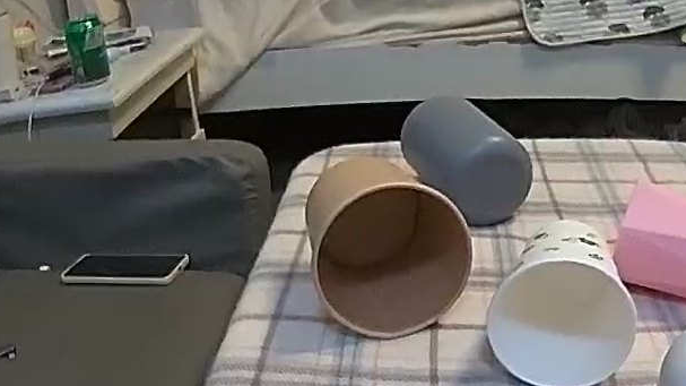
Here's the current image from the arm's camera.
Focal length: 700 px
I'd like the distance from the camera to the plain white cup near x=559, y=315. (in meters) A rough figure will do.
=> 0.34 meters
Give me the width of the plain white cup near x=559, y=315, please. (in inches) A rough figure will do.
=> 3 inches
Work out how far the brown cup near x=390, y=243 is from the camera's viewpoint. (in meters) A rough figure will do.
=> 0.45 meters
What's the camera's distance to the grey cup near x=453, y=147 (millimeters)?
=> 481 millimeters
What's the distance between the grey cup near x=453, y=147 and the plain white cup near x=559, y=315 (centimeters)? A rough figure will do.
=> 19 centimeters
